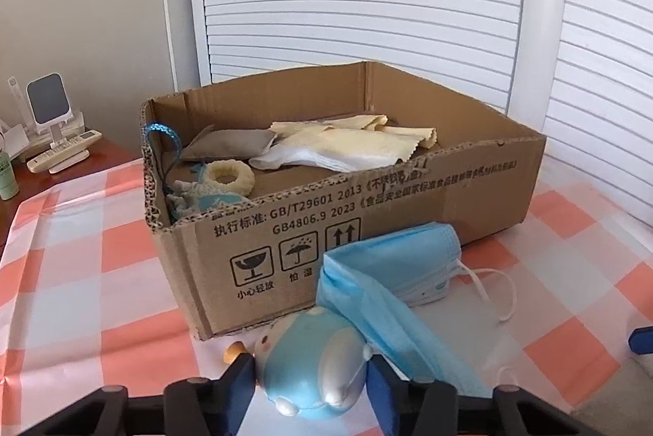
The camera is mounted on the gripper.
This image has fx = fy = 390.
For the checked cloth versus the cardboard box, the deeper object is the checked cloth.
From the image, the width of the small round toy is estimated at 41 mm.
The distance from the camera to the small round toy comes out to 130 mm.
